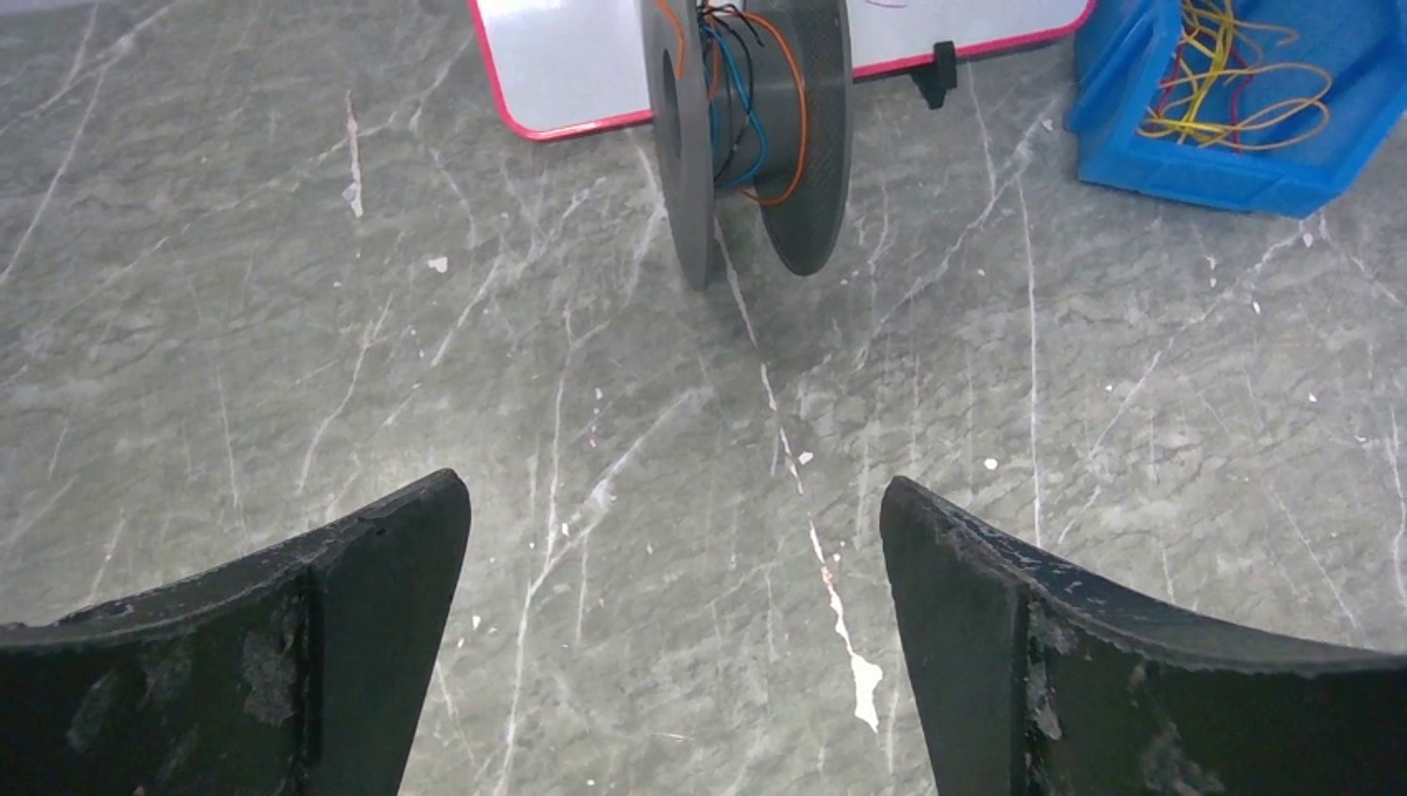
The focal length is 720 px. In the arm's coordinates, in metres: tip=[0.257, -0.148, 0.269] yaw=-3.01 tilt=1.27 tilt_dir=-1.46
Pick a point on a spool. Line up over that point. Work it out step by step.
Spool: at (745, 166)
Spot straight below the gripper: (657, 609)
Error right in the picture ~ 0.036 m
Error up in the picture ~ 0.213 m
Picture right, in the arm's axes = (cos(yaw), sin(yaw)) = (cos(-3.01), sin(-3.01)) = (-0.991, -0.131)
Picture up, in the arm's axes = (-sin(yaw), cos(yaw)) = (0.131, -0.991)
Move = error right * picture right + error up * picture up = 0.036 * (-0.991, -0.131) + 0.213 * (0.131, -0.991) = (-0.008, -0.216) m
New position = tip + move = (0.257, -0.148) + (-0.008, -0.216) = (0.249, -0.364) m
Distance to move = sqrt((-0.008)**2 + (-0.216)**2) = 0.216 m
Lined up before moving (within 0.02 m)? 0.216 >= 0.02, so no
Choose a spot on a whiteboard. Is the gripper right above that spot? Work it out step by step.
Whiteboard: at (564, 45)
Spot straight below the gripper: (657, 609)
Error right in the picture ~ -0.073 m
Error up in the picture ~ 0.338 m
Picture right, in the arm's axes = (cos(yaw), sin(yaw)) = (cos(-3.01), sin(-3.01)) = (-0.991, -0.131)
Picture up, in the arm's axes = (-sin(yaw), cos(yaw)) = (0.131, -0.991)
Move = error right * picture right + error up * picture up = -0.073 * (-0.991, -0.131) + 0.338 * (0.131, -0.991) = (0.117, -0.325) m
New position = tip + move = (0.257, -0.148) + (0.117, -0.325) = (0.374, -0.473) m
Distance to move = sqrt(0.117**2 + (-0.325)**2) = 0.345 m
Lined up (within 0.02 m)? 0.345 >= 0.02, so no
